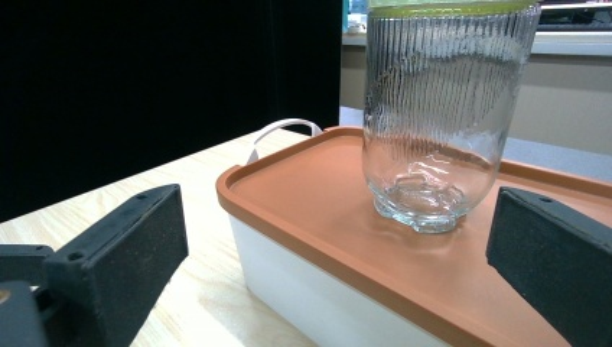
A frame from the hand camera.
The vector from the jar seen at 434,130 to the spot at pixel 235,273 has a length of 215 millimeters.
Comparing how far the spot at pixel 540,282 and the spot at pixel 510,110 are from the camera, the nearer is the spot at pixel 540,282.
In this image, the depth of the jar seen at 434,130 is roughly 154 millimeters.
The spot at pixel 383,302 sits 143 millimeters from the camera.
The spot at pixel 235,273 has a depth from the camera of 286 millimeters.
In camera coordinates, the spot at pixel 241,229 has a depth of 225 millimeters.
The direct distance between the spot at pixel 522,223 and the spot at pixel 183,197 works out to 401 millimeters.
